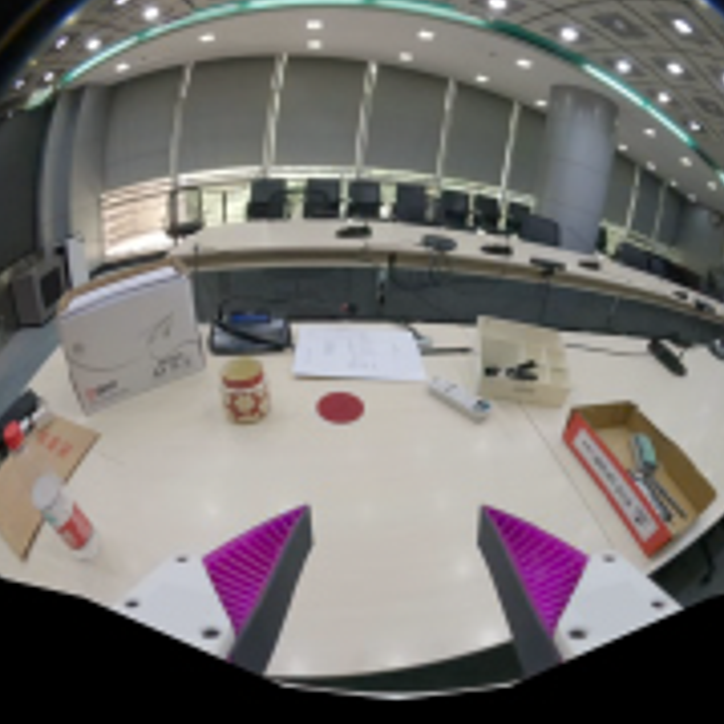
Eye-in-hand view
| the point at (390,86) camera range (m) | 4.15 |
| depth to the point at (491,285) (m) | 2.29 |
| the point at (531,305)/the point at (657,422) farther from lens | point at (531,305) |
